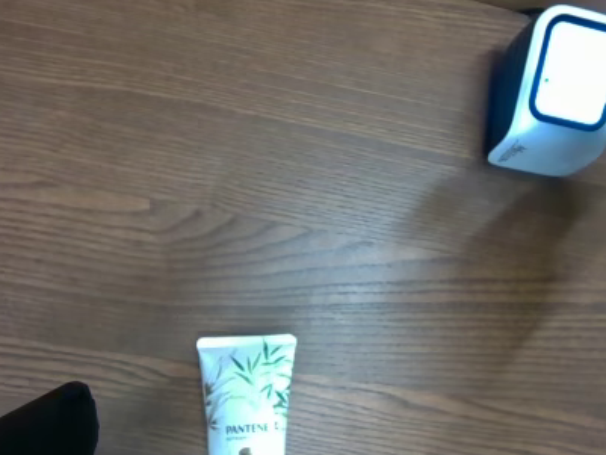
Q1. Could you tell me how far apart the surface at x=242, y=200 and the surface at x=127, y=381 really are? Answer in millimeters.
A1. 167 mm

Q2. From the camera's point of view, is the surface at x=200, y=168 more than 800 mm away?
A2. No

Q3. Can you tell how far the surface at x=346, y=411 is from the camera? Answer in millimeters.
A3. 398 mm

